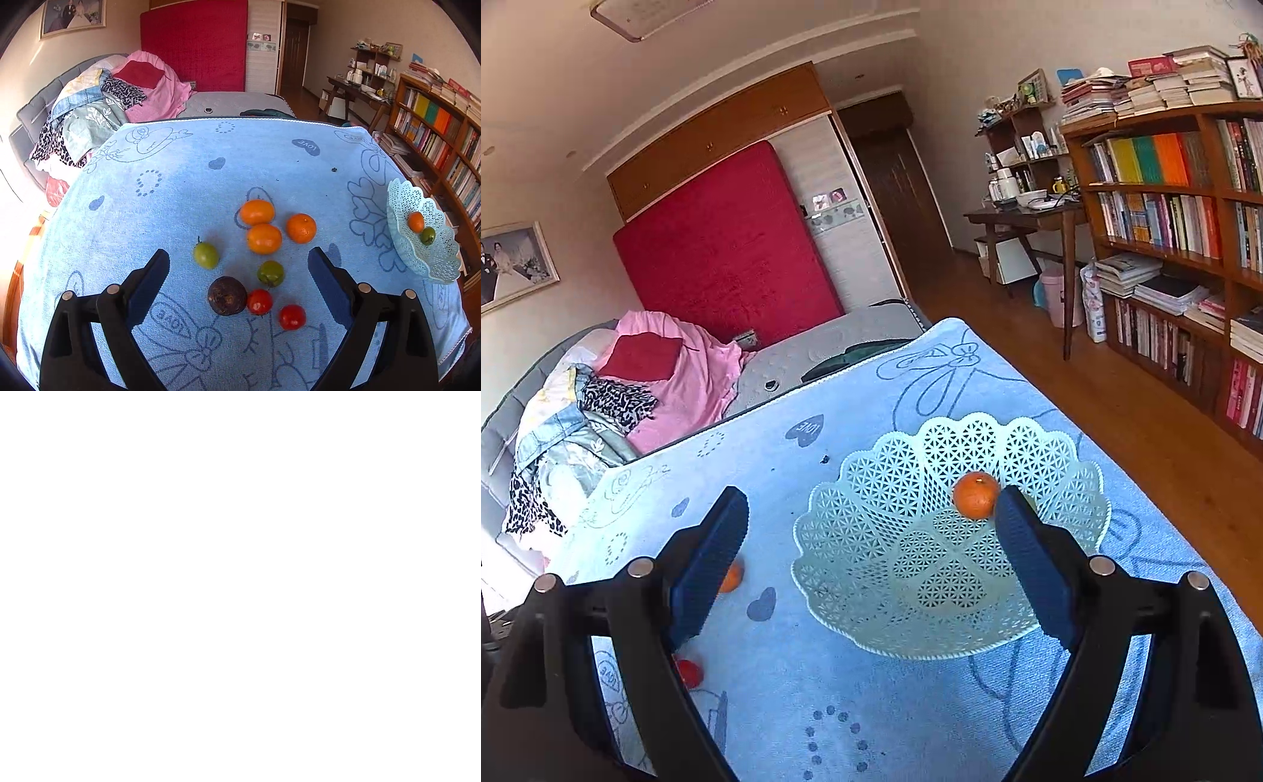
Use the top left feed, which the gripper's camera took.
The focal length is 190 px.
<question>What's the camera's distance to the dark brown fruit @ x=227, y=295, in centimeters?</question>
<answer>~16.2 centimeters</answer>
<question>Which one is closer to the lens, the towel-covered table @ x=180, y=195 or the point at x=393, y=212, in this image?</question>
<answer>the point at x=393, y=212</answer>
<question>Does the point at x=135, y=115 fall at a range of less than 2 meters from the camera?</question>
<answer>yes</answer>
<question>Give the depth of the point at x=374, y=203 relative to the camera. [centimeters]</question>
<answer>~27.9 centimeters</answer>
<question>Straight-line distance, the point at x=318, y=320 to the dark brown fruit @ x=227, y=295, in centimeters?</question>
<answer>~10.8 centimeters</answer>
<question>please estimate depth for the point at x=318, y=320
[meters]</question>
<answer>~0.161 meters</answer>
